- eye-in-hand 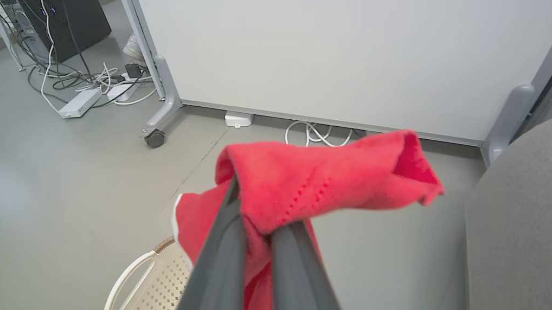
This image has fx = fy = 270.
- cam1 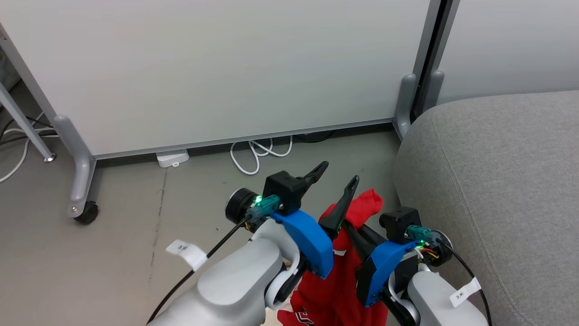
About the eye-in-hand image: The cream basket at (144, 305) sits 16.3 inches from the camera.
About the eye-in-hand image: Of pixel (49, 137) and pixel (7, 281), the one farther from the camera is pixel (49, 137).
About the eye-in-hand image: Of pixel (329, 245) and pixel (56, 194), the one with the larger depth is pixel (56, 194).
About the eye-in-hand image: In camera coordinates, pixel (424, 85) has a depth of 24.4 inches.
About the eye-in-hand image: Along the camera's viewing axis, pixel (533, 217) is 11.7 inches out.
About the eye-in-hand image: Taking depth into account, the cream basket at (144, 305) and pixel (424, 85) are 28.4 inches apart.
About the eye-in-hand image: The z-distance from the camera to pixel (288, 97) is 30.4 inches.
